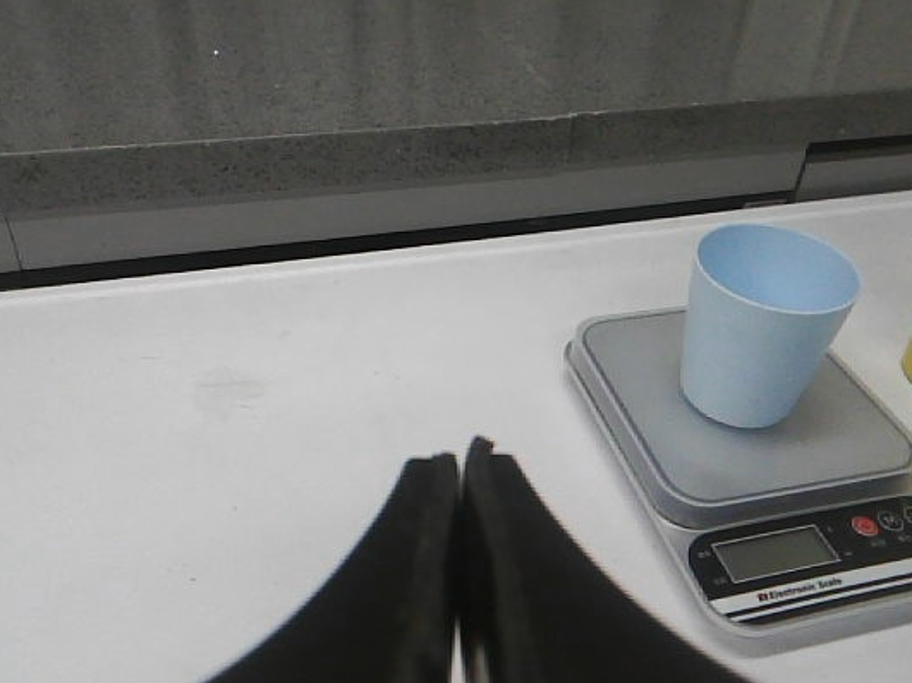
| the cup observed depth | 42.8 cm. |
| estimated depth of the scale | 39.9 cm. |
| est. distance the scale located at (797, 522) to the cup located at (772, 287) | 11.5 cm. |
